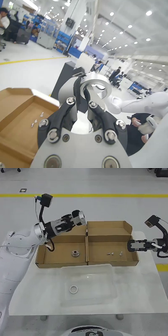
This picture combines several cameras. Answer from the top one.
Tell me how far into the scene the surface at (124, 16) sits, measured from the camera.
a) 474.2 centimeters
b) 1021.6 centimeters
a)
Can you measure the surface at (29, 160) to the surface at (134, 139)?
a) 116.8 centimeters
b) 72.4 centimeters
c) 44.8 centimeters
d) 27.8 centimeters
a)
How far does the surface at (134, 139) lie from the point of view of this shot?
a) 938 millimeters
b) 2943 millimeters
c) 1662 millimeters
a)
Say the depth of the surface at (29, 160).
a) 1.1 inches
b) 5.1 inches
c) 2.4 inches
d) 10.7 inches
d)
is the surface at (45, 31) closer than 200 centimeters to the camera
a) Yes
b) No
b)
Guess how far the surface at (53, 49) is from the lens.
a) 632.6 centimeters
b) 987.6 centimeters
a)
